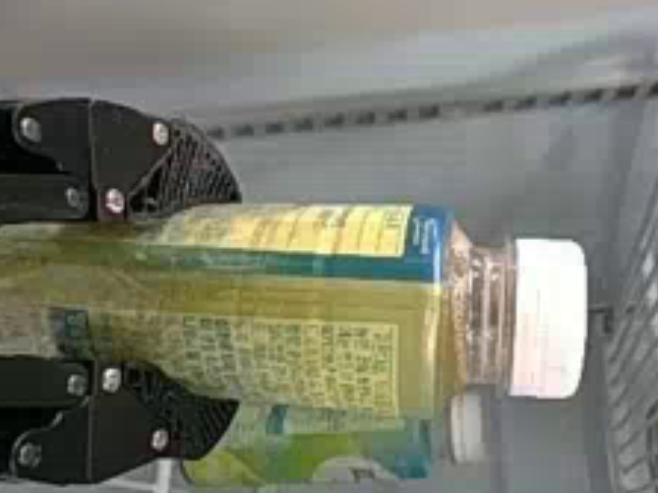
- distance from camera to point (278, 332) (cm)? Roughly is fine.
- approximately 15 centimetres
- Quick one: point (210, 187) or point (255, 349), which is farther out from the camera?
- point (210, 187)
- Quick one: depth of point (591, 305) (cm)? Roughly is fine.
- approximately 49 centimetres
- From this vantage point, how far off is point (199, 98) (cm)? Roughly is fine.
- approximately 29 centimetres
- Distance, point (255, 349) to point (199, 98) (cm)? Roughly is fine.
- approximately 17 centimetres
